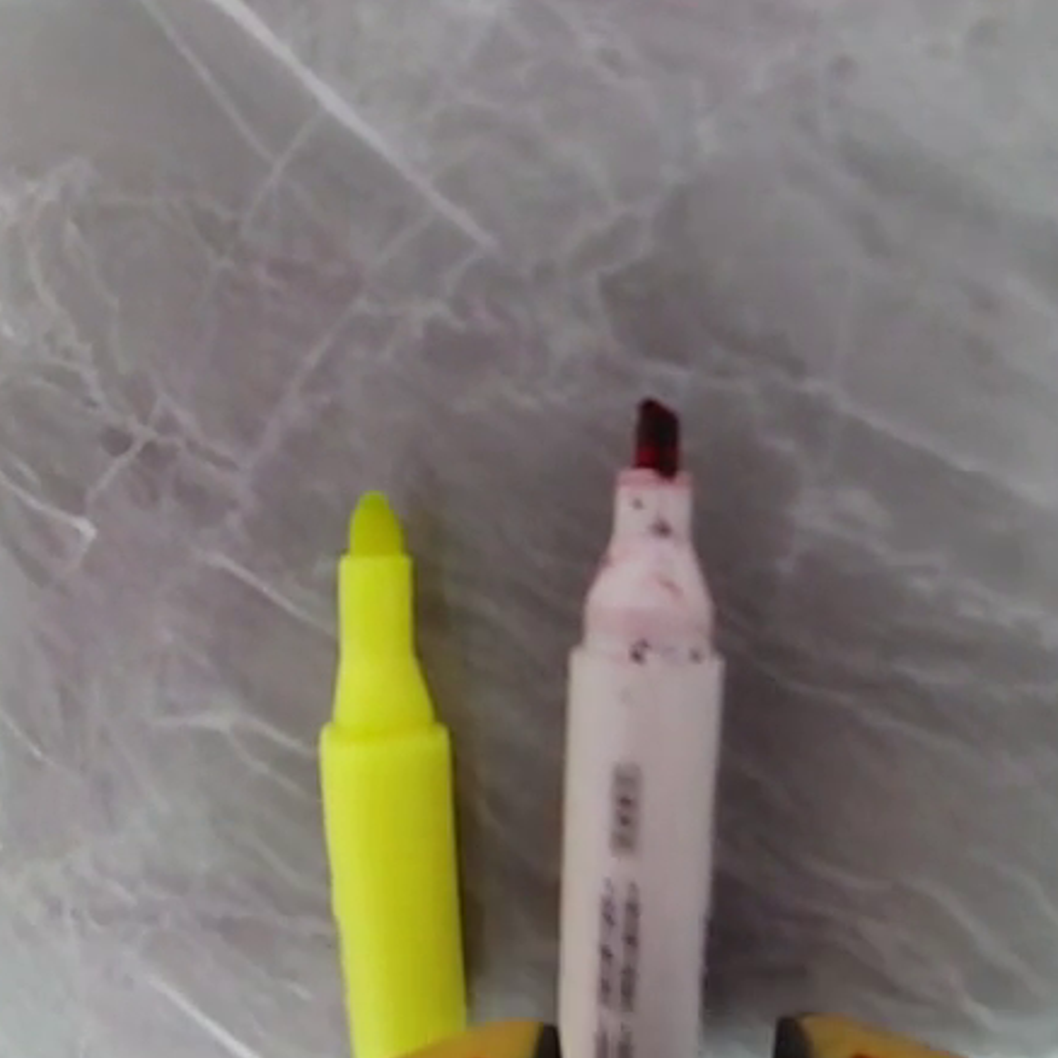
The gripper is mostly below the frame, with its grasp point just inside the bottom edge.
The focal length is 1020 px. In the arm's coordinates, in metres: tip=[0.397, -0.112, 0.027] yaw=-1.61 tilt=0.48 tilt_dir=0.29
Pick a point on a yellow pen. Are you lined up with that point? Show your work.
Yellow pen: pixel (390, 856)
Where the gripper would land: (711, 1010)
Gap right in the image: about -0.036 m
Gap up in the image: about 0.015 m
Image right, in the arm's axes = (cos(yaw), sin(yaw)) = (cos(-1.61), sin(-1.61)) = (-0.039, -0.999)
Image up, in the arm's axes = (-sin(yaw), cos(yaw)) = (0.999, -0.039)
Move = gap right * image right + gap up * image up = -0.036 * (-0.039, -0.999) + 0.015 * (0.999, -0.039) = (0.016, 0.035) m
New position = tip + move = (0.397, -0.112) + (0.016, 0.035) = (0.413, -0.077) m
Length of the move = sqrt(0.016^2 + 0.035^2) = 0.038 m
Lined up (within 0.02 m)? 0.038 >= 0.02, so no
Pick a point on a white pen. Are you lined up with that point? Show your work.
White pen: pixel (636, 834)
Where the gripper would land: (711, 1010)
Gap right in the image: about -0.008 m
Gap up in the image: about 0.021 m
Image right, in the arm's axes = (cos(yaw), sin(yaw)) = (cos(-1.61), sin(-1.61)) = (-0.039, -0.999)
Image up, in the arm's axes = (-sin(yaw), cos(yaw)) = (0.999, -0.039)
Move = gap right * image right + gap up * image up = -0.008 * (-0.039, -0.999) + 0.021 * (0.999, -0.039) = (0.021, 0.007) m
New position = tip + move = (0.397, -0.112) + (0.021, 0.007) = (0.418, -0.105) m
Length of the move = sqrt(0.021^2 + 0.007^2) = 0.022 m
Lined up (within 0.02 m)? 0.022 >= 0.02, so no
